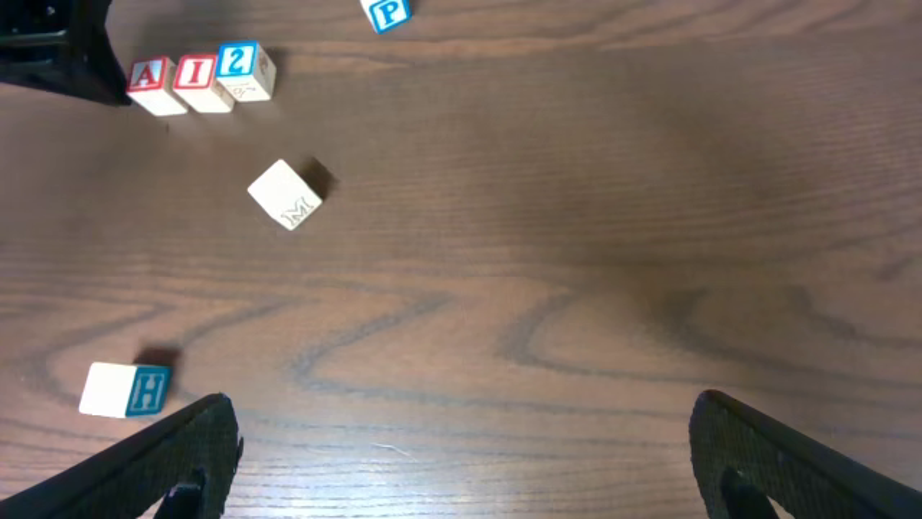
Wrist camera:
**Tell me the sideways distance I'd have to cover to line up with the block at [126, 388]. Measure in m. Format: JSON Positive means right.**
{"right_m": -0.202}

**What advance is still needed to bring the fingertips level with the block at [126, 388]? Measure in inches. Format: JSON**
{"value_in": 5.9}

